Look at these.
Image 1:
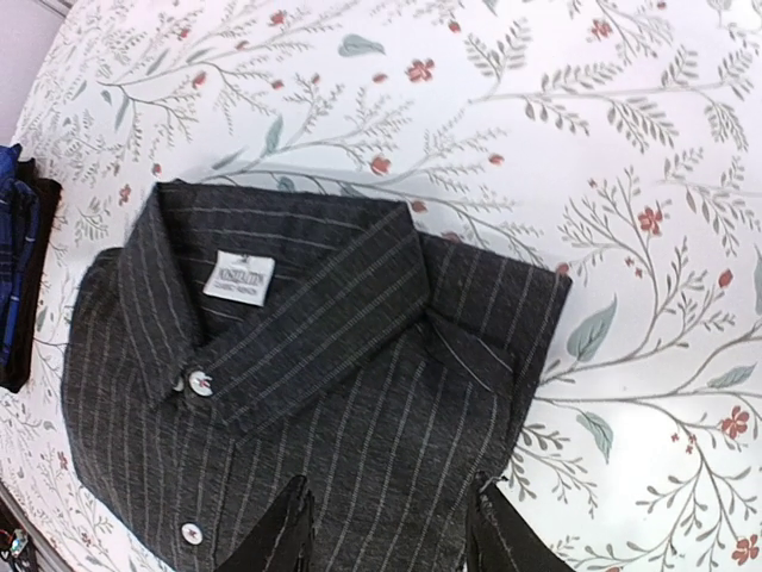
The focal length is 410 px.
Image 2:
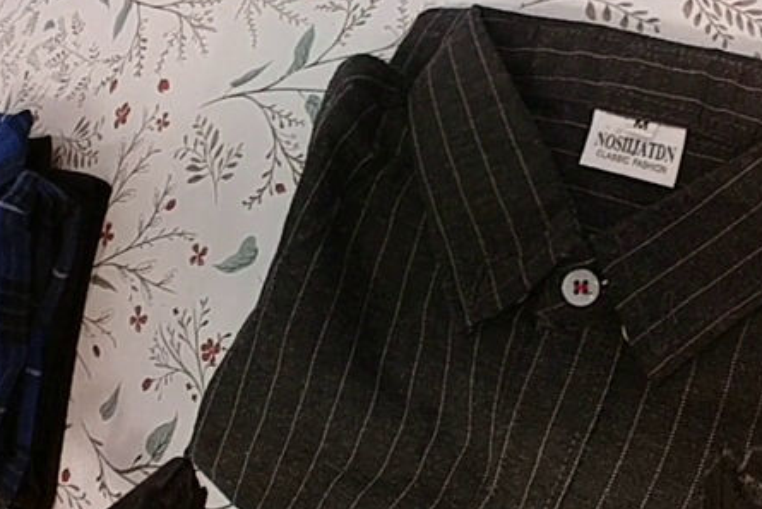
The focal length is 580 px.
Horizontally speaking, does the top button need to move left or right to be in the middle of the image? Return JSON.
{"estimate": "left"}
